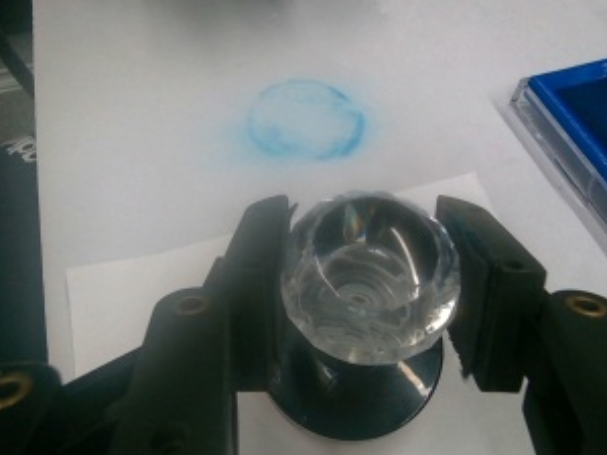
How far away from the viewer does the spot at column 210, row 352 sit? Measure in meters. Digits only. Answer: 0.06
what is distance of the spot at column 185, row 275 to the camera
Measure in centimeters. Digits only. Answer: 15
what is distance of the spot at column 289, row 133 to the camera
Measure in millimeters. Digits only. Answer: 181
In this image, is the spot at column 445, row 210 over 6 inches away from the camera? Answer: Nope
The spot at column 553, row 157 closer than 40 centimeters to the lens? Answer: Yep
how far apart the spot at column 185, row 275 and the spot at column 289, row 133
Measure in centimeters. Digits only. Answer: 7
